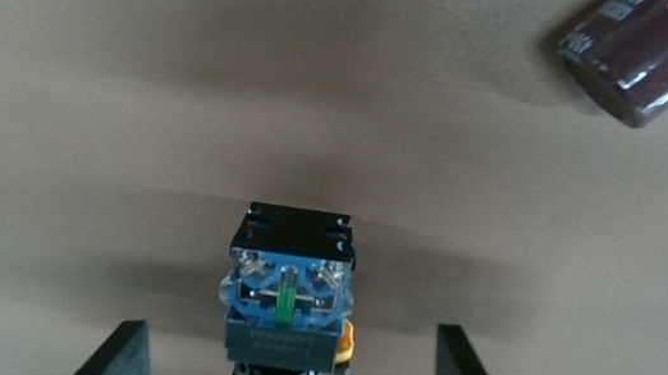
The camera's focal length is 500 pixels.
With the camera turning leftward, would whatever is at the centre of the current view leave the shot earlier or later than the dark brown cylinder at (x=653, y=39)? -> later
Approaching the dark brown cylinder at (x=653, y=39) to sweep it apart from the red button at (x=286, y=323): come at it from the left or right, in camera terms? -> left
